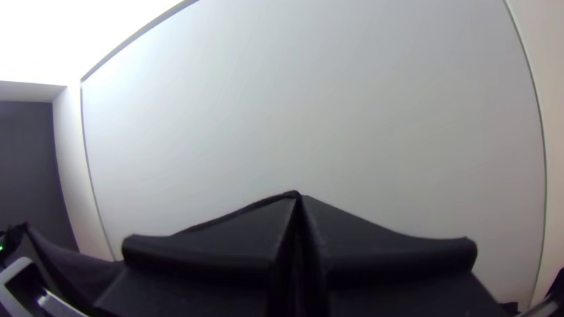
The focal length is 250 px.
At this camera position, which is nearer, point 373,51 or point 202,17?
point 373,51

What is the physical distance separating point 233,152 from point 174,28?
1.708ft

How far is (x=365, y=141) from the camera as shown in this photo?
626 millimetres

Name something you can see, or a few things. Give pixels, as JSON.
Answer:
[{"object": "shirt", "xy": [78, 266]}]

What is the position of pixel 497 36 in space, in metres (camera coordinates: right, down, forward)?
(0.623, -0.344, 0.461)

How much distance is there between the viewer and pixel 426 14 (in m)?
0.527

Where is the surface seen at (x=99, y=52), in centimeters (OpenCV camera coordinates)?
(-93.2, -49.8, 92.5)

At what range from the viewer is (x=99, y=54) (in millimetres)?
926

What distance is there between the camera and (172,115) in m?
0.807

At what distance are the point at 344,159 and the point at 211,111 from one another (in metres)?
0.426

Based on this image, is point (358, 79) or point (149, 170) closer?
point (358, 79)

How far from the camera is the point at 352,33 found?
1.972 ft

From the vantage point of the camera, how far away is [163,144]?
0.831 metres

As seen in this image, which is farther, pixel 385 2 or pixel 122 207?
pixel 122 207

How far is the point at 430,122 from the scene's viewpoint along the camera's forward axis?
56.8 cm

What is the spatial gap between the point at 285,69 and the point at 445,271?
687mm

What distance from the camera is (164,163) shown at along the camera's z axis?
2.751 ft

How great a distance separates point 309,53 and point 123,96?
78.9 cm
